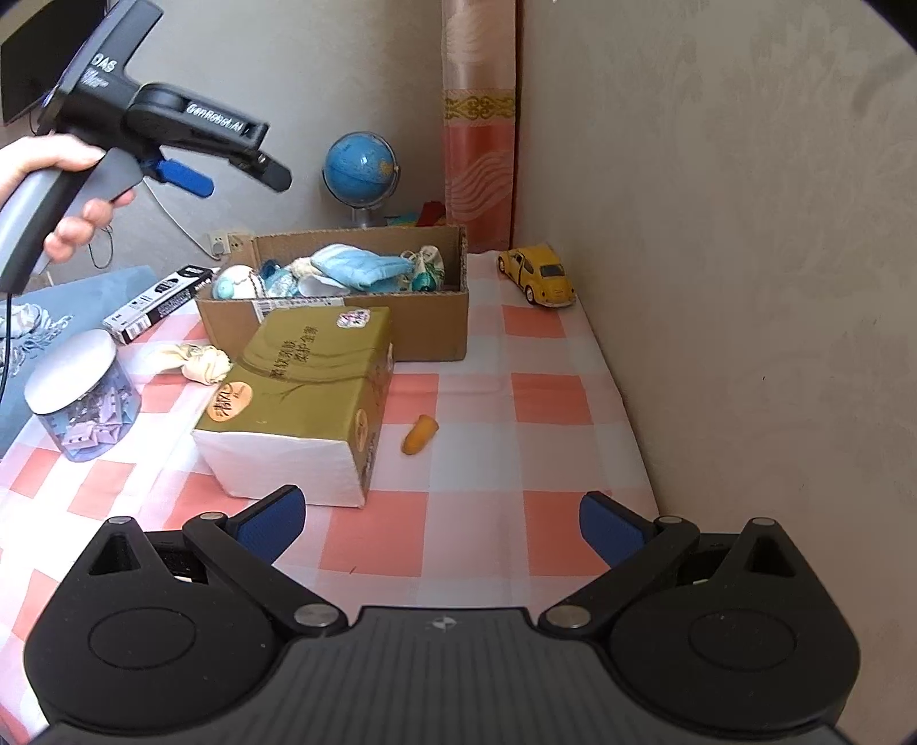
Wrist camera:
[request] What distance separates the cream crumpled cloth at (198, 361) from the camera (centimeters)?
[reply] 31.2
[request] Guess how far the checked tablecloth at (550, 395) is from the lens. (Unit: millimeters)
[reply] 310
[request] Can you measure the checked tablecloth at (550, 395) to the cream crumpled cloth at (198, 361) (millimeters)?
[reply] 284
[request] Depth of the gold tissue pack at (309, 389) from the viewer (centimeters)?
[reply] 22.7
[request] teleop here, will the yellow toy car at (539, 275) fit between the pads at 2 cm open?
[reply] nope
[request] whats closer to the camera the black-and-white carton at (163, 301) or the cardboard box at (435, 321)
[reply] cardboard box
